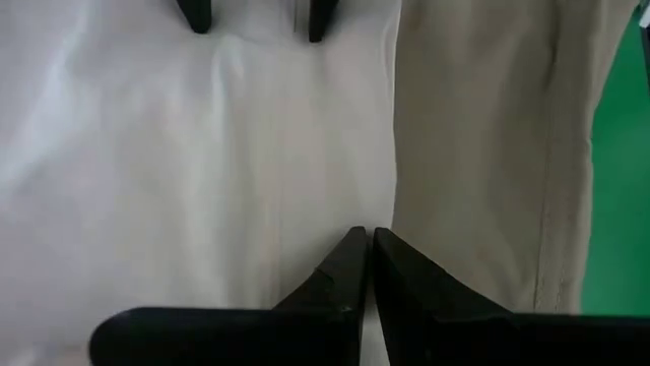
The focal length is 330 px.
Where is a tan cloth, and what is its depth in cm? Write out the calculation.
Pixel: (504, 60)
Opposite edges: (395, 129), (589, 157)
Span in the image = √((589 − 395)² + (157 − 129)²) = 196 px
Actual span ≈ 6.8 cm
Depth = focal length × actual span / span in the image = 330 × 6.8 / 196 = 11.4 cm
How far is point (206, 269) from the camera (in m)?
0.101
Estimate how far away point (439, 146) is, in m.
0.121
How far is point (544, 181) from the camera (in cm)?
11.9
